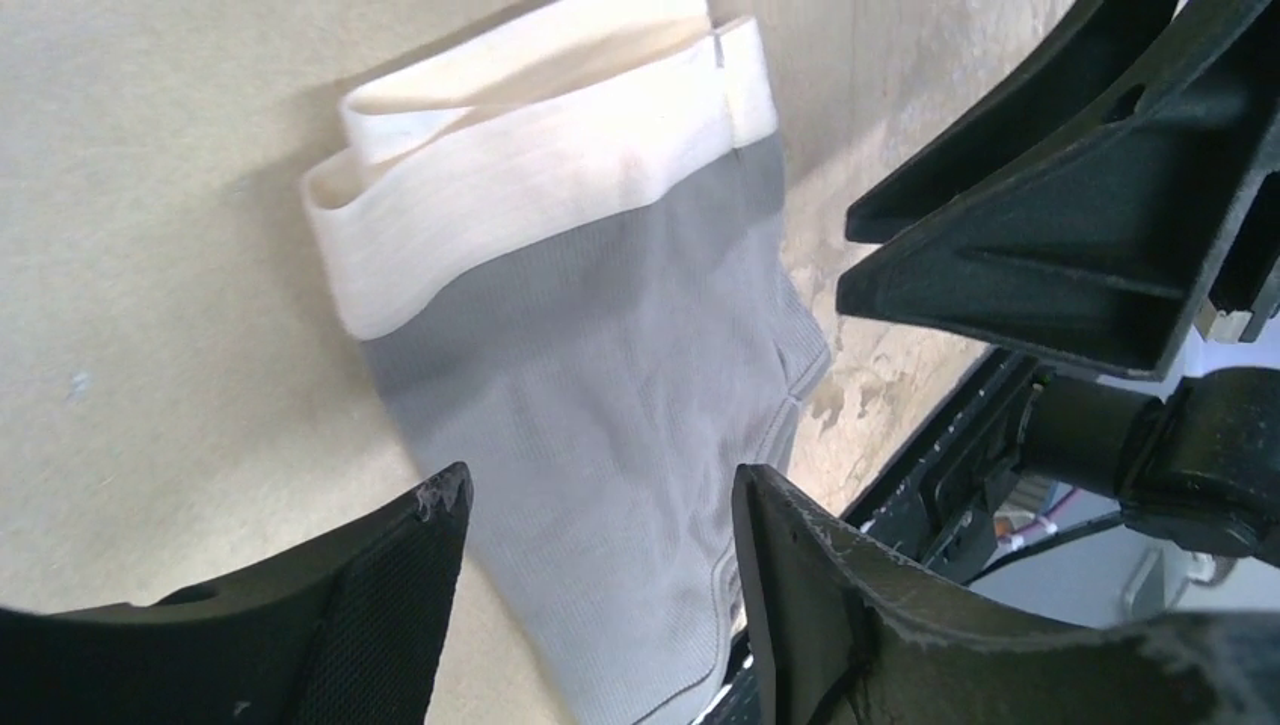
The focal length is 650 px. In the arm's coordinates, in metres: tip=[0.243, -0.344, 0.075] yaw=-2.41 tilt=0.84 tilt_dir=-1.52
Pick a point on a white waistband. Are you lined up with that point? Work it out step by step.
White waistband: pixel (526, 136)
Where the gripper would land if it went straight down: (501, 412)
Gap right in the image ~ 0.002 m
Gap up in the image ~ 0.079 m
Image right, in the arm's axes = (cos(yaw), sin(yaw)) = (cos(-2.41), sin(-2.41)) = (-0.744, -0.668)
Image up, in the arm's axes = (-sin(yaw), cos(yaw)) = (0.668, -0.744)
Move = gap right * image right + gap up * image up = 0.002 * (-0.744, -0.668) + 0.079 * (0.668, -0.744) = (0.051, -0.060) m
Target = tip + move = (0.243, -0.344) + (0.051, -0.060) = (0.294, -0.404) m
Distance to move = sqrt(0.051**2 + (-0.060)**2) = 0.079 m
Lined up (within 0.02 m)? 0.079 >= 0.02, so no
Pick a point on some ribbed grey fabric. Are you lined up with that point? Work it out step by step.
Ribbed grey fabric: pixel (601, 370)
Where the gripper would land if it went straight down: (501, 412)
Gap right in the image ~ 0.036 m
Gap up in the image ~ 0.008 m
Image right, in the arm's axes = (cos(yaw), sin(yaw)) = (cos(-2.41), sin(-2.41)) = (-0.744, -0.668)
Image up, in the arm's axes = (-sin(yaw), cos(yaw)) = (0.668, -0.744)
Move = gap right * image right + gap up * image up = 0.036 * (-0.744, -0.668) + 0.008 * (0.668, -0.744) = (-0.021, -0.030) m
Target = tip + move = (0.243, -0.344) + (-0.021, -0.030) = (0.222, -0.374) m
Distance to move = sqrt((-0.021)**2 + (-0.030)**2) = 0.037 m
Lined up (within 0.02 m)? 0.037 >= 0.02, so no
